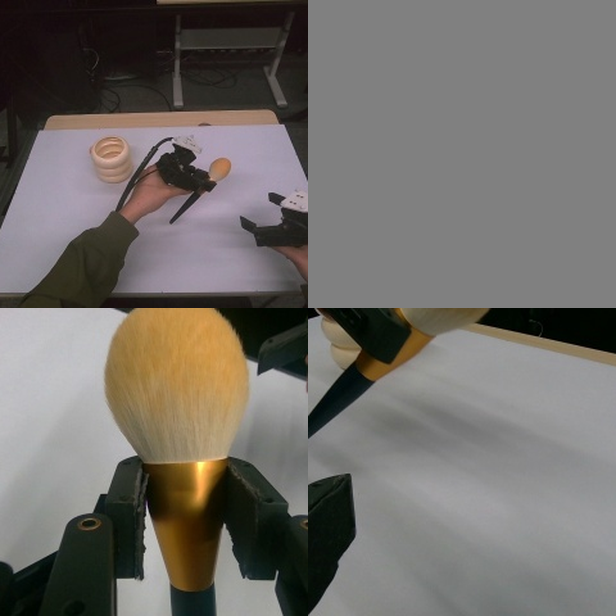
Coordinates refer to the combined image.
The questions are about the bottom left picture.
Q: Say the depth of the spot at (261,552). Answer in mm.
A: 68 mm
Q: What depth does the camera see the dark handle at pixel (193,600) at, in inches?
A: 3.3 in
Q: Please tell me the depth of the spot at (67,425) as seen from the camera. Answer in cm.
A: 25.1 cm
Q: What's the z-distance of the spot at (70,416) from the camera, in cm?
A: 25.7 cm
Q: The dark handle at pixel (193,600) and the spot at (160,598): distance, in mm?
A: 116 mm
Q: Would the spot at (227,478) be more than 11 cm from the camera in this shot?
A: No
